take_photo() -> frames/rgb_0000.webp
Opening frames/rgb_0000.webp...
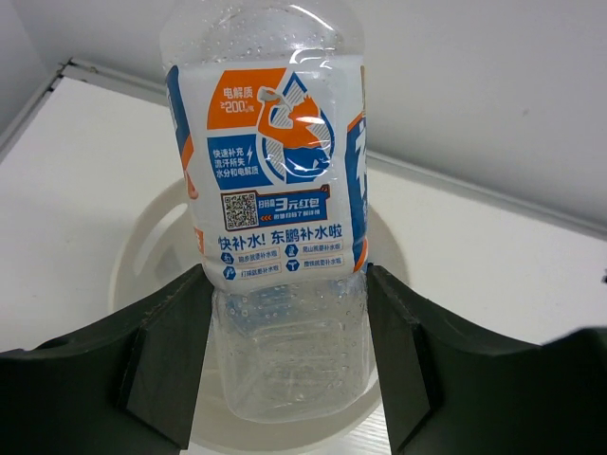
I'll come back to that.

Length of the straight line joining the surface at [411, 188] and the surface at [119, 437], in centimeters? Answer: 56.4 cm
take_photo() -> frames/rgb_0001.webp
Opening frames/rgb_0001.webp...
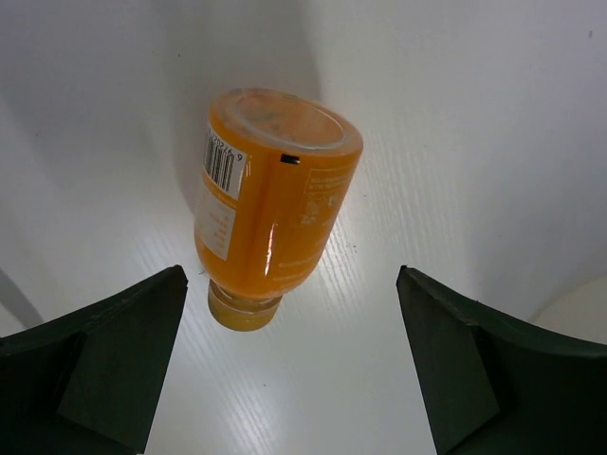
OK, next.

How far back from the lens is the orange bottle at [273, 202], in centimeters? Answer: 13.8 cm
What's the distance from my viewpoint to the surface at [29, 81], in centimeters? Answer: 16.8 cm
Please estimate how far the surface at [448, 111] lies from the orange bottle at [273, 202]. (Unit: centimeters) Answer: 12.8 cm
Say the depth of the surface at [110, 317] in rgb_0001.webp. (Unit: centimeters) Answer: 9.3 cm
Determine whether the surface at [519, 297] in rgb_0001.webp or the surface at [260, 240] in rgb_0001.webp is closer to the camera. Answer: The surface at [260, 240] in rgb_0001.webp
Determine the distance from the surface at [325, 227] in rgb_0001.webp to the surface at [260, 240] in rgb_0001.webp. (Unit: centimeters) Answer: 2.9 cm
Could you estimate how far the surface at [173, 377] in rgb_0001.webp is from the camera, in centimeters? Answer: 25.1 cm
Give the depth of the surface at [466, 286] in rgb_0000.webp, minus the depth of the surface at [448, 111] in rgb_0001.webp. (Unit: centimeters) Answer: 32.8 cm
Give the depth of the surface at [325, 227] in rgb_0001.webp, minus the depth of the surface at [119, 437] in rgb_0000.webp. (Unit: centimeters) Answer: 8.5 cm
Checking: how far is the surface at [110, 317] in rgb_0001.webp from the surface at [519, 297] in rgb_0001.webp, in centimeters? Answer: 27.6 cm
